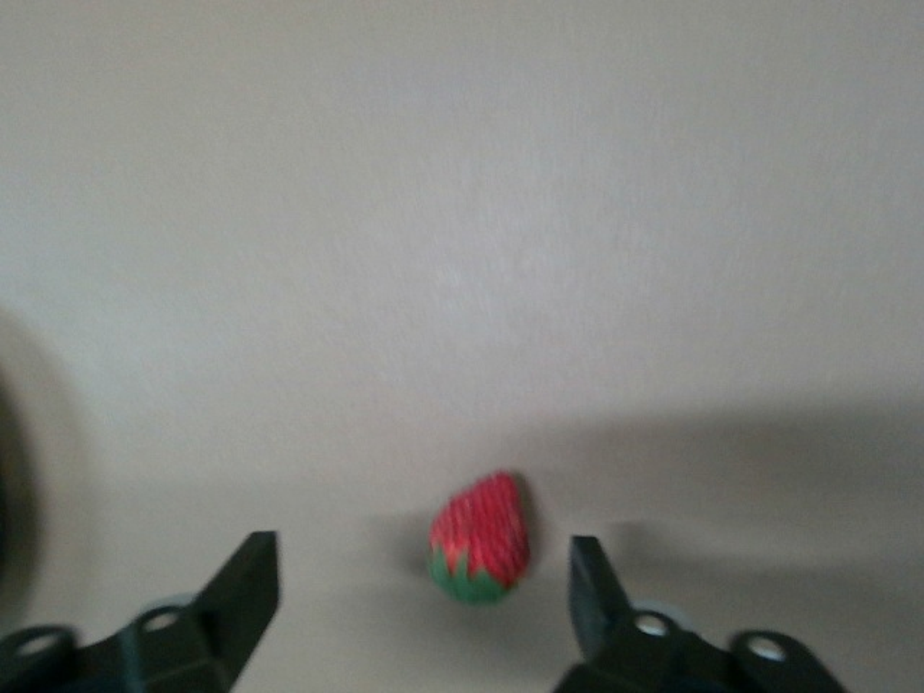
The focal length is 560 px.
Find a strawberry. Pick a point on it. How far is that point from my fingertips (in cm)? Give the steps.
Where the fingertips would meet: pixel (428, 552), depth ≈ 16.4 cm
Strawberry: pixel (480, 540), depth ≈ 17.4 cm
Ahead = object depth - fingertip depth = 17.4 - 16.4 = 1.0 cm
Right of the fingertips ≈ 1.5 cm
Down from the fingertips ≈ 0.0 cm
Straight-line distance = √(ahead² + right² + down²) = √(1.0² + 1.5² + 0.0²) = 1.8 cm
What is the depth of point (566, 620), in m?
0.186
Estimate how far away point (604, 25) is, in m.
0.176
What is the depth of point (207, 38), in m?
0.220
